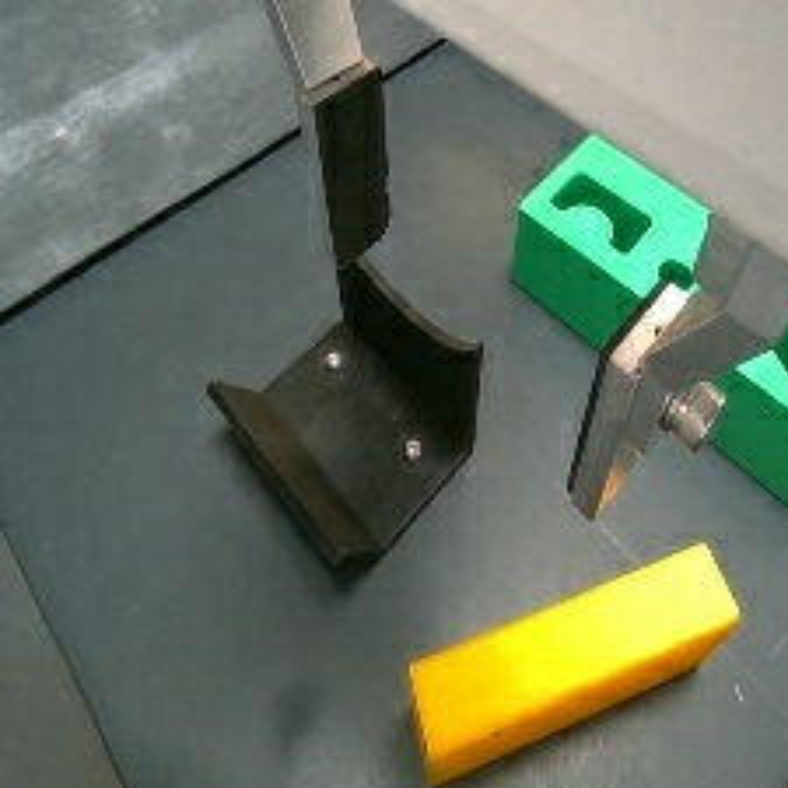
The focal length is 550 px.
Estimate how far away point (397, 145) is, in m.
0.485
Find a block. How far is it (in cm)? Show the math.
Pixel: (485, 698)
Edges: (418, 726), (730, 593)
Span in pixels = sqrt((730 - 418)^2 + (726 - 593)^2) = 339 px
Actual span: about 15.1 cm
Depth = focal length * actual span / span in pixels = 550 * 15.1 / 339 = 24.5 cm
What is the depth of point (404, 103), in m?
0.515
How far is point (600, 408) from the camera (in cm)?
11.4
